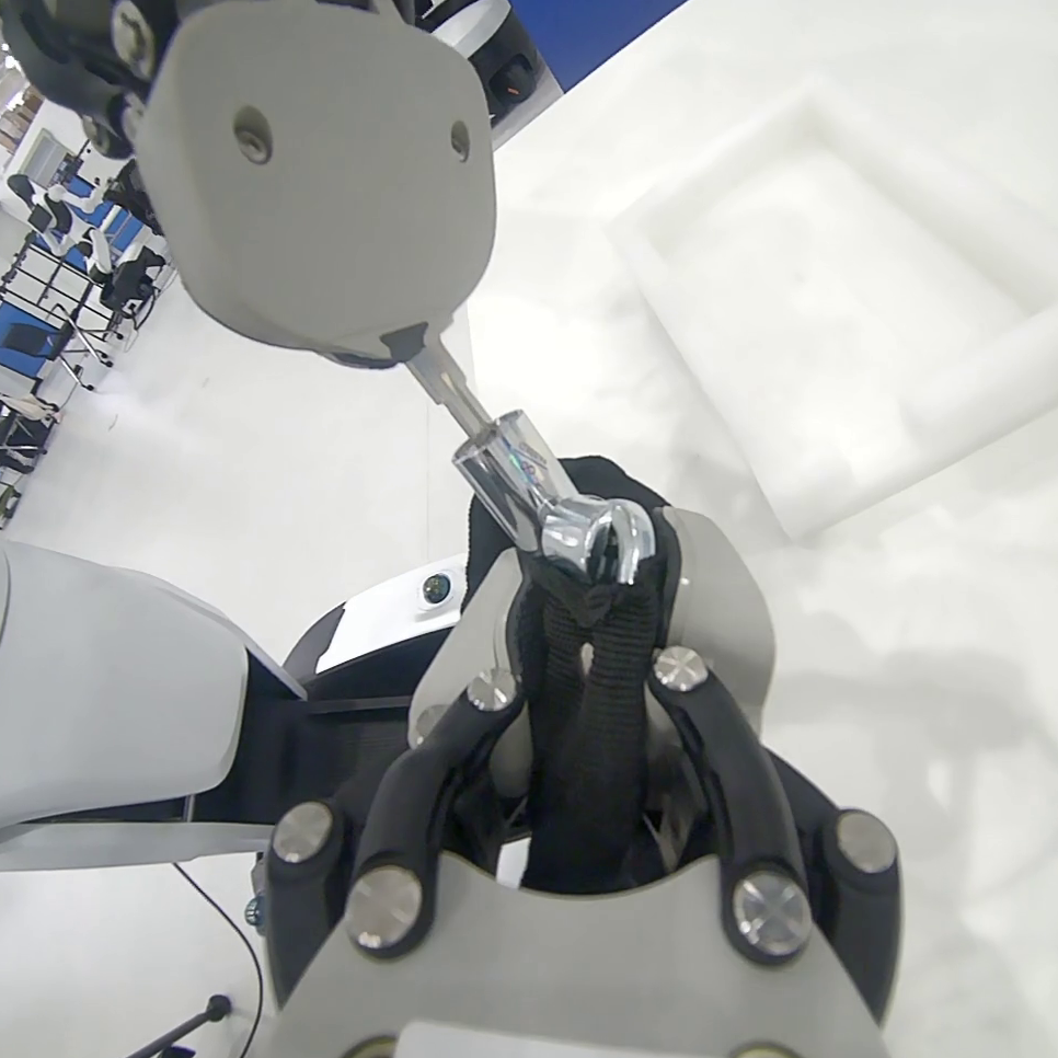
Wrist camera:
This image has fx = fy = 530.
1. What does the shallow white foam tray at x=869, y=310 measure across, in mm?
Approx. 165 mm
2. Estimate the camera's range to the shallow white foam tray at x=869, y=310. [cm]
Approx. 27.4 cm
